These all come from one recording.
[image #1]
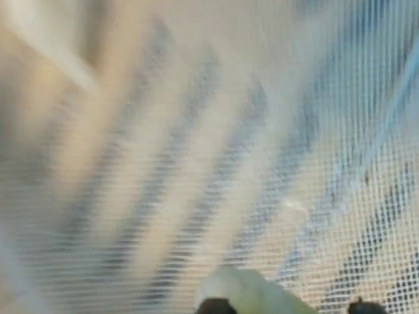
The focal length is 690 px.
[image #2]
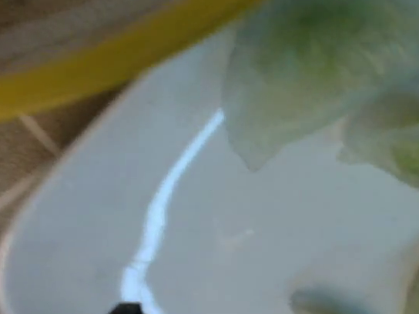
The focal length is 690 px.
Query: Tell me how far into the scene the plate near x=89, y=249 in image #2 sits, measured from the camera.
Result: 7.4 in
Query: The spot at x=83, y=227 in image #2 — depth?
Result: 7.3 in
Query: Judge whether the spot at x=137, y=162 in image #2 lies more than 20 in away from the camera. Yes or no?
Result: no
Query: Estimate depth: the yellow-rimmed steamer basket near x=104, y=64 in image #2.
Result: 4.3 in
